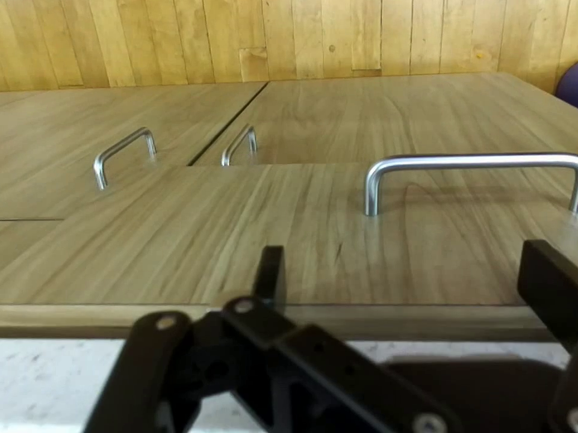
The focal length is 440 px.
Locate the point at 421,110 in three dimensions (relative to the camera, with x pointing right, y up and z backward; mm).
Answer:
(181, 145, -590)

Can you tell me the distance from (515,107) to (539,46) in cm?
34.2

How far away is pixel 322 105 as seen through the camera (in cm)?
65.0

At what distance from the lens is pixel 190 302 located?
185 mm

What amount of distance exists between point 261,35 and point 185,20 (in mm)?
145

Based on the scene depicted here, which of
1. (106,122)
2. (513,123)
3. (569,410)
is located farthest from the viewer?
(106,122)

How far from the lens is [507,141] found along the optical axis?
0.45m

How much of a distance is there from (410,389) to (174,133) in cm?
51.7

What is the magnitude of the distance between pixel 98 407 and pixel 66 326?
0.12 meters

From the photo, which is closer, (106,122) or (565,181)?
(565,181)

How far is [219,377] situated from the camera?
0.390ft

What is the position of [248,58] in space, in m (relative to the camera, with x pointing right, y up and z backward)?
(-0.078, 0.309, -0.867)

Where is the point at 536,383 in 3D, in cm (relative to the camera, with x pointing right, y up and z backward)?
(5.0, -3.4, -8.7)

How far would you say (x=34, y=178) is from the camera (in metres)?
0.43

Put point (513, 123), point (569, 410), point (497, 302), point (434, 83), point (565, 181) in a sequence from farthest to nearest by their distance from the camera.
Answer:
1. point (434, 83)
2. point (513, 123)
3. point (565, 181)
4. point (497, 302)
5. point (569, 410)

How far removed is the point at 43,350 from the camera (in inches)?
6.53

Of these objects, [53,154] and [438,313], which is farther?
[53,154]

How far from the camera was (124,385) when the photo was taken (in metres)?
0.09

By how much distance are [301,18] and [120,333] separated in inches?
30.12

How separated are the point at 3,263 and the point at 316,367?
0.27 meters

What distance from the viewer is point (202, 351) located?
0.372 feet

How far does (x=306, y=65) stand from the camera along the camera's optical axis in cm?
86.1

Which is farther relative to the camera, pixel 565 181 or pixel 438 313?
pixel 565 181
